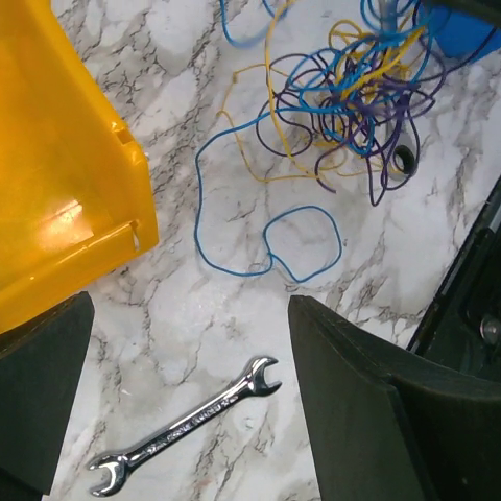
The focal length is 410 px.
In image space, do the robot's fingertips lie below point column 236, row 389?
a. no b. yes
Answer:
a. no
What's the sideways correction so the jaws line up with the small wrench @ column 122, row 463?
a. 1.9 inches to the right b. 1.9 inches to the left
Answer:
b. 1.9 inches to the left
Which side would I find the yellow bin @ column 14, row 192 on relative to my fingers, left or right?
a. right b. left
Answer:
b. left
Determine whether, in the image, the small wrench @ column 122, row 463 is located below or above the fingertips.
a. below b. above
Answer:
a. below
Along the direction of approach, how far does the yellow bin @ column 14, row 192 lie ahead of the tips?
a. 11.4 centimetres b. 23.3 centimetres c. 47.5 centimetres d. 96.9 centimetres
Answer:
a. 11.4 centimetres
